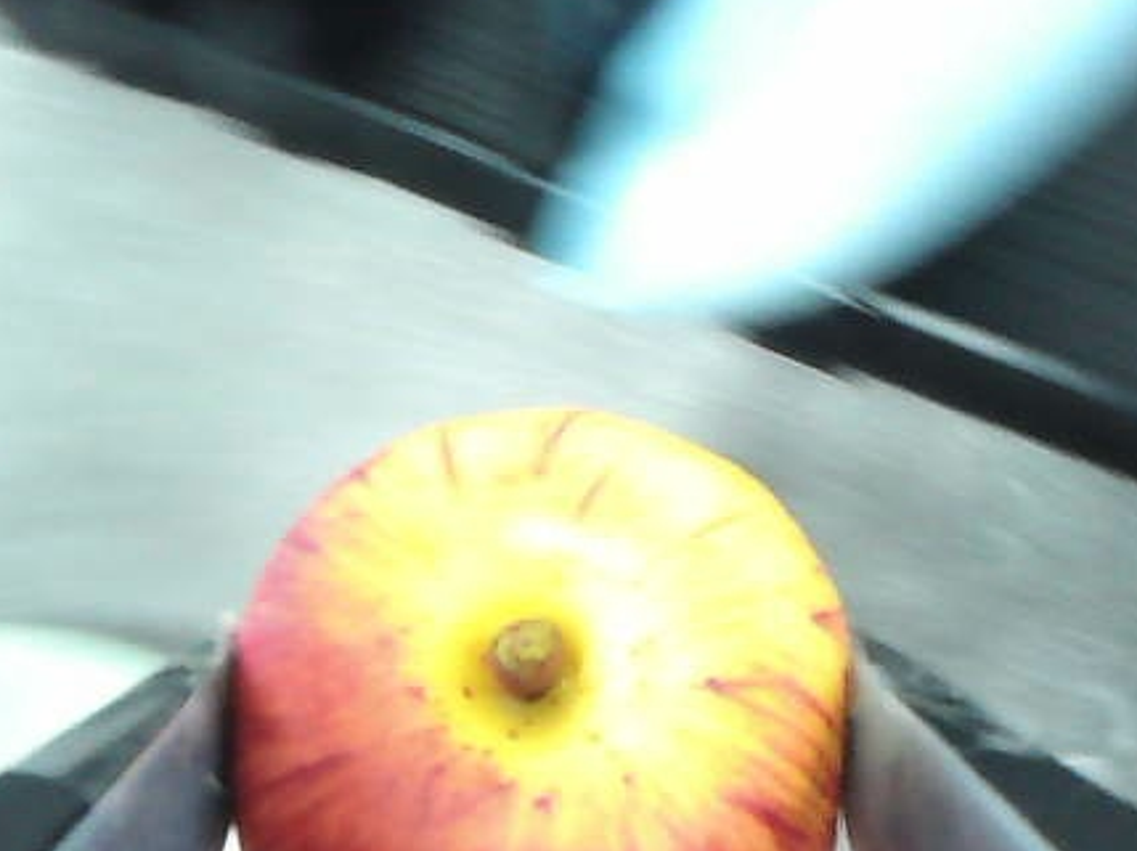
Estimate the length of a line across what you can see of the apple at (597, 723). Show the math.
Real size ≈ 5.8 cm
Opposite edges: (237, 723), (844, 723)
Size in pixels = 844 - 237 = 607 px
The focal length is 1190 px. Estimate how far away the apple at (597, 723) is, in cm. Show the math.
Depth = focal length * real size / size in pixels = 1190 * 5.8 / 607 = 11.4 cm
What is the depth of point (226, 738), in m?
0.117
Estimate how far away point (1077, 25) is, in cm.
12.8
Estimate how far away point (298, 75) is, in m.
0.247
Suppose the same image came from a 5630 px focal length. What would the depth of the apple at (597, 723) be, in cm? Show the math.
Depth = focal length * real size / size in pixels = 5630 * 5.8 / 607 = 53.8 cm
